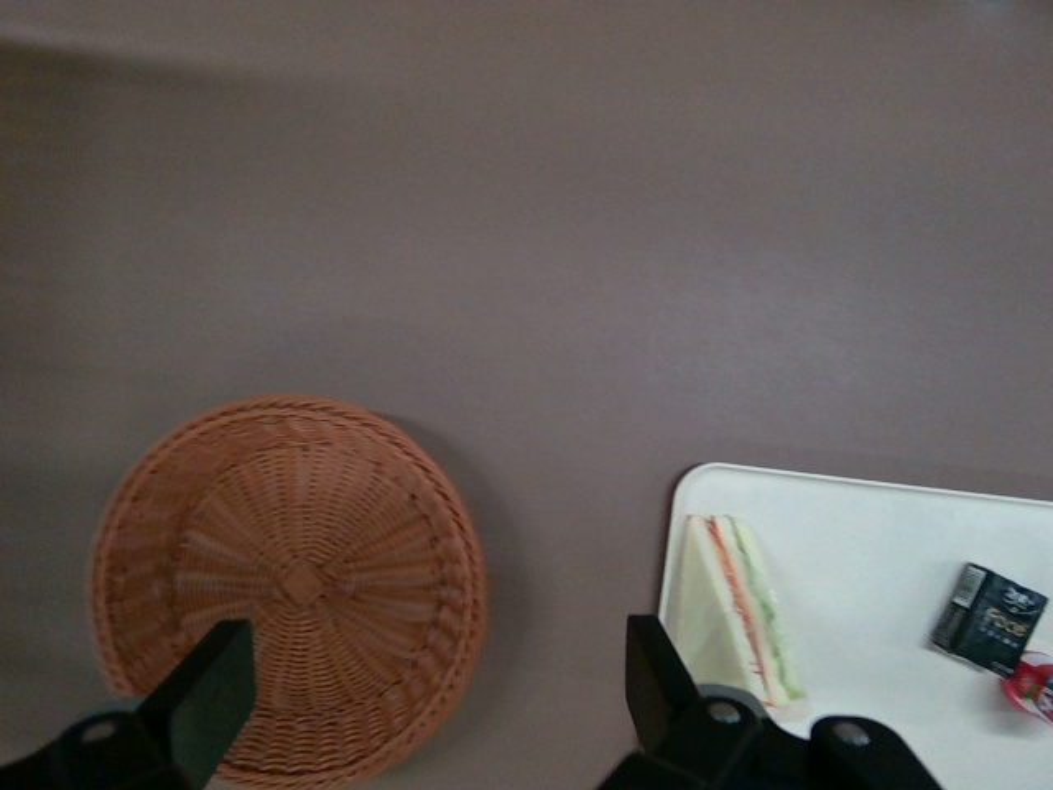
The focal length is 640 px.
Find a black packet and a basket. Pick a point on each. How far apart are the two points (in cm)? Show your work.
Black packet: at (988, 618), depth ≈ 49.4 cm
Basket: at (288, 585), depth ≈ 50.3 cm
Offset across the image ≈ 54.8 cm
Depth offset = 50.3 − 49.4 = 0.9 cm
Straight-line distance = √(offset across the image² + depth offset²) = √(54.8² + 0.9²) = 54.8 cm
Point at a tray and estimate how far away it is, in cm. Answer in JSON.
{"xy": [872, 560], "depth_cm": 51.3}
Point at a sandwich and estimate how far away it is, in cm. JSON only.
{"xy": [741, 609], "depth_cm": 45.8}
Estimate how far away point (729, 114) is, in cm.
51.0
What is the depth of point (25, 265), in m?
0.516
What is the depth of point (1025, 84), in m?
0.508
